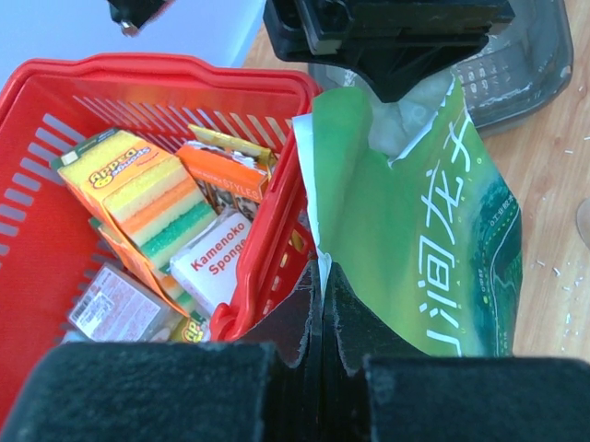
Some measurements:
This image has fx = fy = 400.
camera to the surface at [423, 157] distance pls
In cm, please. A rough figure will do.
21 centimeters.
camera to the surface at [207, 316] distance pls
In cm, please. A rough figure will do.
33 centimeters.
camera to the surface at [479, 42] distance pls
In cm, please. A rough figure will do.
17 centimeters.
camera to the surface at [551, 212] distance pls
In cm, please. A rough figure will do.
36 centimeters.
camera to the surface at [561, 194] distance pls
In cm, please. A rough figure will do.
36 centimeters.
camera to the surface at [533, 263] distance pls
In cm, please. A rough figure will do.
36 centimeters.
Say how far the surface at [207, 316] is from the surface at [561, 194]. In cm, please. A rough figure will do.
35 centimeters.
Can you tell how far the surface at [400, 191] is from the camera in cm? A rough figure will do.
19 centimeters.
